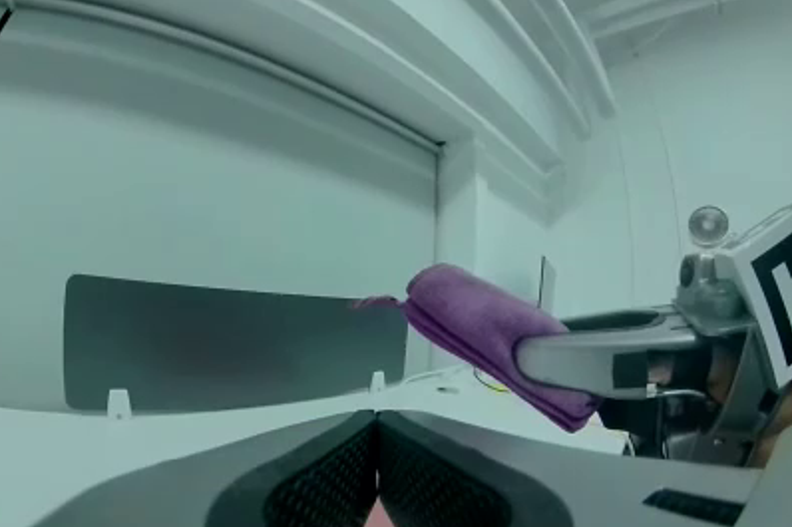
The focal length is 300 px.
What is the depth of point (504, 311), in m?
0.179
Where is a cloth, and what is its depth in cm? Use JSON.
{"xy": [468, 317], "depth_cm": 18.2}
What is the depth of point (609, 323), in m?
0.174
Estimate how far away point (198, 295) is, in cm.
51.0
